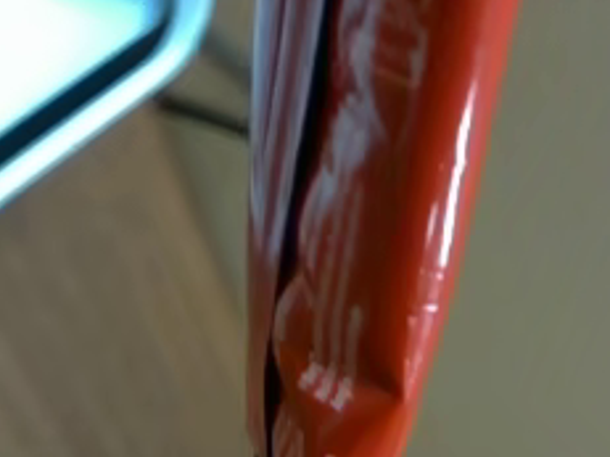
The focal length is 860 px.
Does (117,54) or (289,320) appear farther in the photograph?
(117,54)

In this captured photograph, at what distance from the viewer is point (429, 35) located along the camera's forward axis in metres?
0.060

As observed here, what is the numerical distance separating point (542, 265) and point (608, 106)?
6.9cm

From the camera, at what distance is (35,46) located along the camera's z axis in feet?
0.528

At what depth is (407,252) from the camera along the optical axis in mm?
67

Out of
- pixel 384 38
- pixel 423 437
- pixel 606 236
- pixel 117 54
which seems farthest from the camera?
pixel 423 437

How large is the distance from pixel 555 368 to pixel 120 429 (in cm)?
16.4

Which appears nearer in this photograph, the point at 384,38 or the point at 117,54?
the point at 384,38

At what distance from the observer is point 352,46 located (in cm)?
6.4

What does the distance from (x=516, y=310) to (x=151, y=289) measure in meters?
0.136

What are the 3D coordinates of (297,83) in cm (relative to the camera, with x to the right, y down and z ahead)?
(-0.1, -1.2, 6.9)

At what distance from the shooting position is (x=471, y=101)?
0.062 meters

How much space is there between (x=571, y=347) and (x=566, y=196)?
0.070m

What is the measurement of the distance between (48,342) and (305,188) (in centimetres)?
23.2

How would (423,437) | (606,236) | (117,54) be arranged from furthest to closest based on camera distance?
1. (423,437)
2. (606,236)
3. (117,54)

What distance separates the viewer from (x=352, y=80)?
0.065 metres

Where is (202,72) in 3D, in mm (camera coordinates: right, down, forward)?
(-35, -54, 296)

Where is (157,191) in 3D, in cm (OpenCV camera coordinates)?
(-5.5, -1.4, 32.2)

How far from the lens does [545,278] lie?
0.295 metres

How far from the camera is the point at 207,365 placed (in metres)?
0.368

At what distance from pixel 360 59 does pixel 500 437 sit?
32.6 centimetres

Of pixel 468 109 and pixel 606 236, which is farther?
pixel 606 236

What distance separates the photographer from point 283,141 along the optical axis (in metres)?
0.072
